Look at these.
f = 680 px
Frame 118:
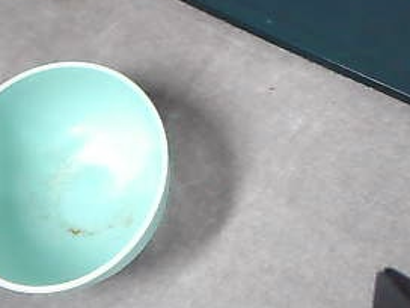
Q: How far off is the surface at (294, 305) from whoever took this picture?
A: Close to 34.2 cm.
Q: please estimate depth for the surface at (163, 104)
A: About 39.6 cm from the camera.
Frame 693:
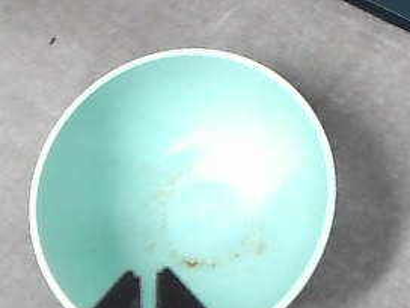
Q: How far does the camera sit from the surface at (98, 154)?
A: Looks like 29.9 cm.
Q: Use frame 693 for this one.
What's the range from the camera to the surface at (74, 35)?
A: I'd estimate 36.2 cm.
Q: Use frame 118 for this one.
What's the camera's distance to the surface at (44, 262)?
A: Looks like 35.2 cm.
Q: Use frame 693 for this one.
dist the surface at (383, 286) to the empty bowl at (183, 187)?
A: My estimate is 9.6 cm.
